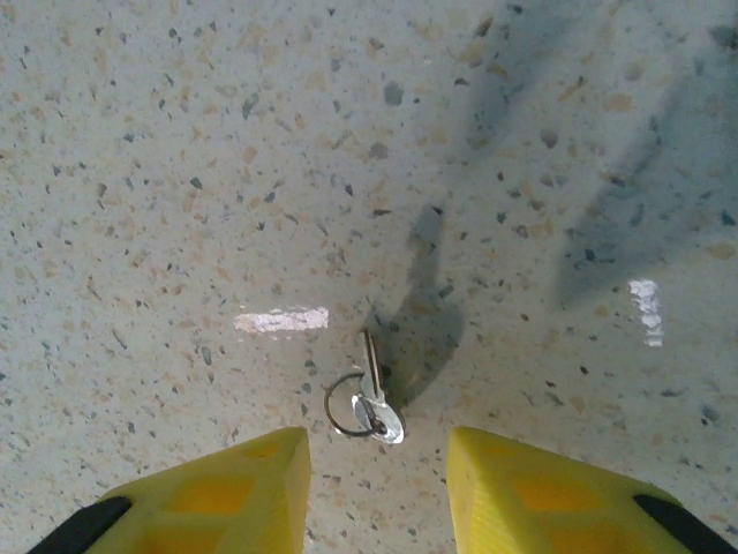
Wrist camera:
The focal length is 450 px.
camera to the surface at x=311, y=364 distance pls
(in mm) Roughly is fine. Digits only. 106
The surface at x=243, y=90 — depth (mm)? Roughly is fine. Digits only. 87
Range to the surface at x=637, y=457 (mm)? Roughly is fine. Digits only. 93
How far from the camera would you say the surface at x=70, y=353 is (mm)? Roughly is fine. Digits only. 127
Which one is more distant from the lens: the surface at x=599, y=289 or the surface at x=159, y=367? surface at x=159, y=367
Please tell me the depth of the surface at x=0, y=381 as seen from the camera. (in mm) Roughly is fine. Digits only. 140
